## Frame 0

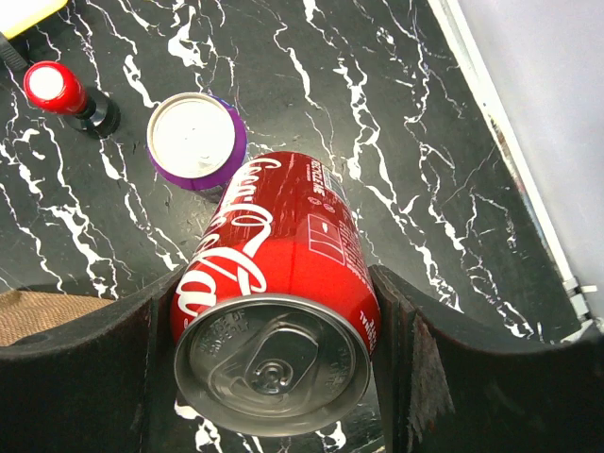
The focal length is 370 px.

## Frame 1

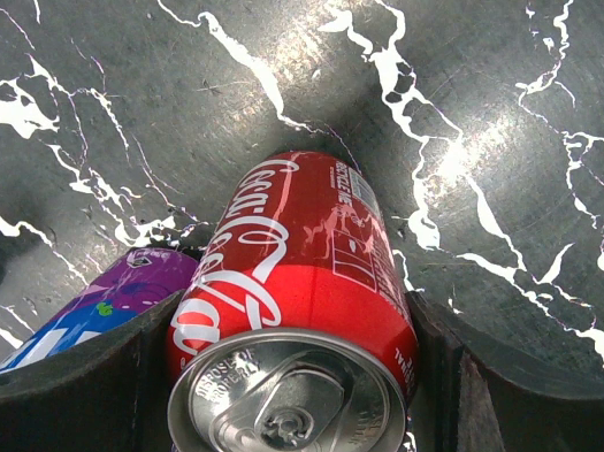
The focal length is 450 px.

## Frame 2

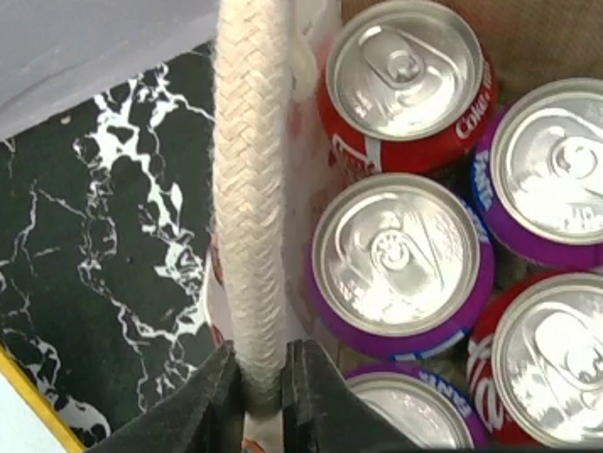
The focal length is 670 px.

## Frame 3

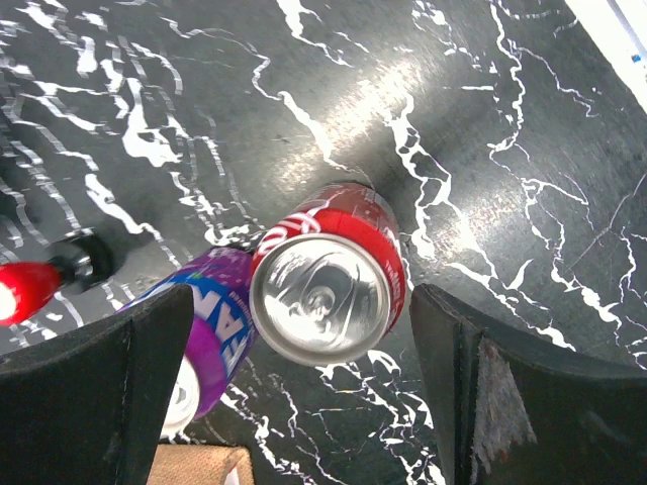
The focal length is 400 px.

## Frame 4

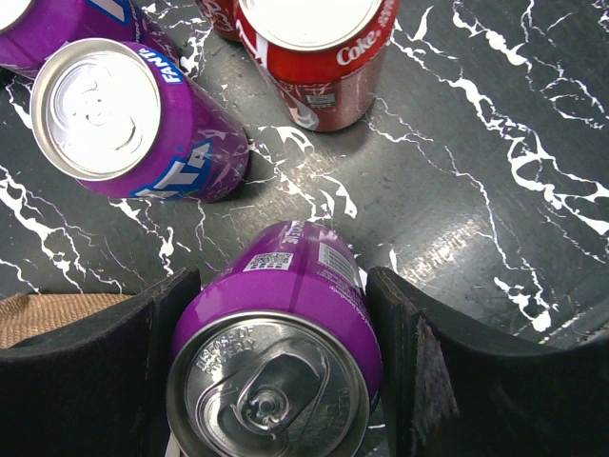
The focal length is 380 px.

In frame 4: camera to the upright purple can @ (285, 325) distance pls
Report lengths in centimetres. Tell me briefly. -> 9.3 centimetres, roughly.
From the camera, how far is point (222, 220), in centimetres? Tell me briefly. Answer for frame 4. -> Approximately 25.5 centimetres.
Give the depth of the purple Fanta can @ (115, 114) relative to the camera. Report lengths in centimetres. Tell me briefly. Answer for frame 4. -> 14.1 centimetres or so.
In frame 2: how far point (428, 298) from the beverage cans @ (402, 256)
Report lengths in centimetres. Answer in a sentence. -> My estimate is 1.6 centimetres.
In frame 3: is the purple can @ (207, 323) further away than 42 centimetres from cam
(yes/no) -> no
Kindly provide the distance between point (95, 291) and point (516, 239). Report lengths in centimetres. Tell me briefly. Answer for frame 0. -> Best guess: 40.1 centimetres.
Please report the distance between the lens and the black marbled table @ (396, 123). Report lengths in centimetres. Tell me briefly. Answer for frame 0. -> 35.5 centimetres, roughly.
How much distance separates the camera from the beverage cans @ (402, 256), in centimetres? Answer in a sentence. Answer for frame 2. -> I'd say 21.0 centimetres.
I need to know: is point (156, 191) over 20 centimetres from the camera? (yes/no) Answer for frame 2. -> yes
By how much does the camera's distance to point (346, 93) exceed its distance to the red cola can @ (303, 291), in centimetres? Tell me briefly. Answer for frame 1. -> Estimated 8.8 centimetres.
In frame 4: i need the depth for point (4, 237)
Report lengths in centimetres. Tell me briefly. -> Roughly 27.3 centimetres.
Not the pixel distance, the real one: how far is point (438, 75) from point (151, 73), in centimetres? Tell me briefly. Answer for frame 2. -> About 21.5 centimetres apart.
